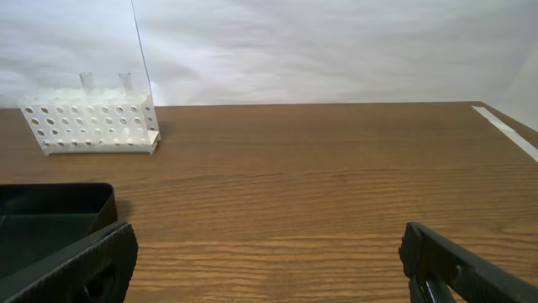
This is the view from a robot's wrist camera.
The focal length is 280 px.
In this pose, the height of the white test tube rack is 0.09 m.
